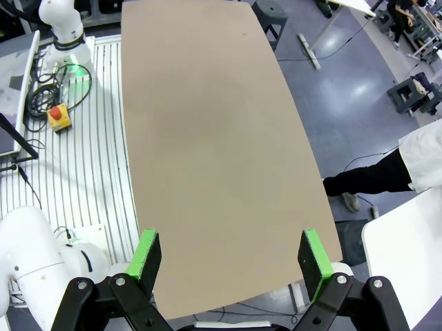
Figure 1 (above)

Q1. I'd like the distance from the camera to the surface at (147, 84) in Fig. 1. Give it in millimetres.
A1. 752 millimetres.

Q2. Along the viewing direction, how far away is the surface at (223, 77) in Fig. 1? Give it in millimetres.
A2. 833 millimetres.

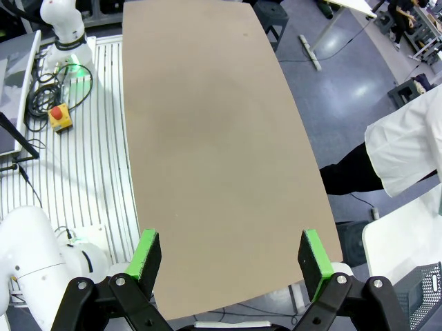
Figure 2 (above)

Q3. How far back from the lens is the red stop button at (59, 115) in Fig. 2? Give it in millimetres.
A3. 702 millimetres.

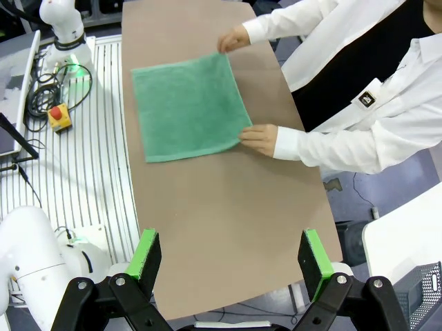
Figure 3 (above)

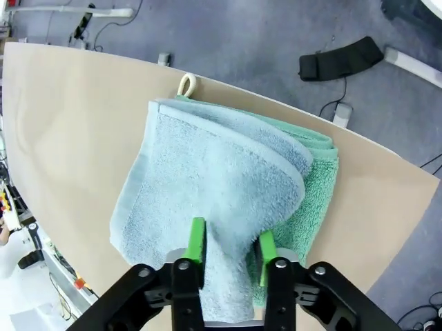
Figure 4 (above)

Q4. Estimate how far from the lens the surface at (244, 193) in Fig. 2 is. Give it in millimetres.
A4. 721 millimetres.

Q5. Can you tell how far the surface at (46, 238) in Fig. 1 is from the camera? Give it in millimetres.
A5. 339 millimetres.

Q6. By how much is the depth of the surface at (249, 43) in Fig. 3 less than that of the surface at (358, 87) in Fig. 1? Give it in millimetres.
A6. 1678 millimetres.

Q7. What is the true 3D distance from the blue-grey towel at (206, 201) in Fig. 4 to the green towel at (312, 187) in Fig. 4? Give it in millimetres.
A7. 76 millimetres.

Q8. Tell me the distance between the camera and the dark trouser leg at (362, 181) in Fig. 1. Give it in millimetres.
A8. 1379 millimetres.

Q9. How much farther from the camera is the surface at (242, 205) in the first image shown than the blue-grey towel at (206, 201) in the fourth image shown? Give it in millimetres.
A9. 530 millimetres.

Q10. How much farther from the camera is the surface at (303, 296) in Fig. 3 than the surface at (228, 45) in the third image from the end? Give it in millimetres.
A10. 645 millimetres.

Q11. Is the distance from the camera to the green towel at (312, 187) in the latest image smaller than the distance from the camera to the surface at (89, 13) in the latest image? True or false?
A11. True.

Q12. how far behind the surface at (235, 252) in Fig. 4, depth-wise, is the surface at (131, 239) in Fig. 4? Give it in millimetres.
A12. 71 millimetres.

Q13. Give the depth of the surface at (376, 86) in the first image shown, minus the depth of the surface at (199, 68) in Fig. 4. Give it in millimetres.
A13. 1320 millimetres.

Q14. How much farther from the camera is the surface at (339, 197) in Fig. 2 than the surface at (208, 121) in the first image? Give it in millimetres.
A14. 1124 millimetres.

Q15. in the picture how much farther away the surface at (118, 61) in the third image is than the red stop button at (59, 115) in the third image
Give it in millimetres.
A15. 203 millimetres.

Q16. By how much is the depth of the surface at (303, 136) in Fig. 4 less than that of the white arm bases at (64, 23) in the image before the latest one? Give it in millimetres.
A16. 436 millimetres.

